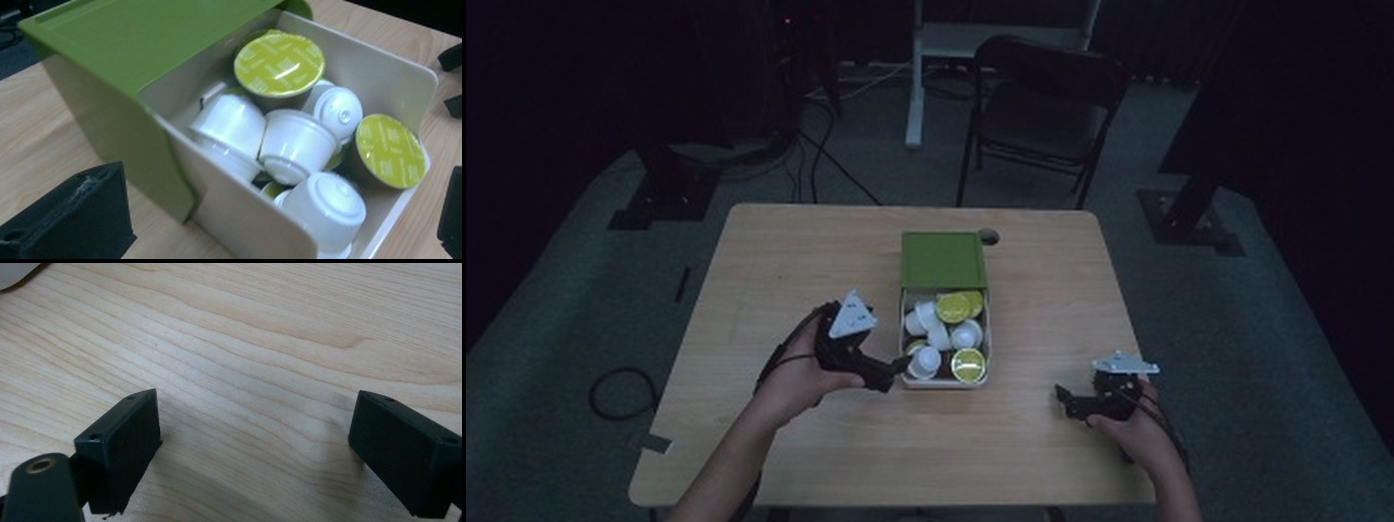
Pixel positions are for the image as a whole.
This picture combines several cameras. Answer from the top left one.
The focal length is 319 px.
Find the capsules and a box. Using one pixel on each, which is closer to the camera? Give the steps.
Capsules: pixel (300, 139), depth ≈ 18.4 cm
Box: pixel (250, 217), depth ≈ 15.7 cm
Comparison: 15.7 < 18.4
Closer to the camera: box
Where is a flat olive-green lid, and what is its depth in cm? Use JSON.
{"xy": [142, 41], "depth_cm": 19.0}
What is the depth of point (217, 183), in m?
0.158
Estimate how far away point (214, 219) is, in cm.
20.6
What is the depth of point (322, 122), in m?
0.186
